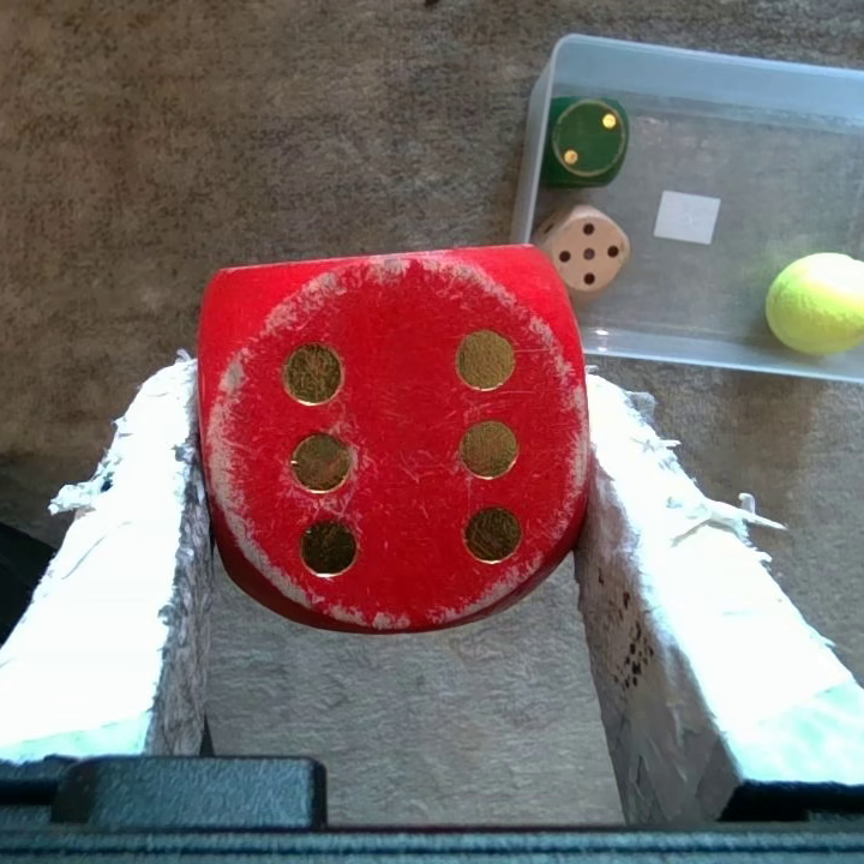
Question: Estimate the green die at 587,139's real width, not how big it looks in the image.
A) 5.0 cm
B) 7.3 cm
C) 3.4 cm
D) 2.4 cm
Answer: A

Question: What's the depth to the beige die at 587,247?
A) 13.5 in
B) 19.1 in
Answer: B

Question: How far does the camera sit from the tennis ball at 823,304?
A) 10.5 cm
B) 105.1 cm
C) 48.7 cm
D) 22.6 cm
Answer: C

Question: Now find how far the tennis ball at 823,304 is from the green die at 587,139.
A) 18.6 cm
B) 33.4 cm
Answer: A

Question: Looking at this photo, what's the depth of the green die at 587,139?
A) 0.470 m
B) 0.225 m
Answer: A

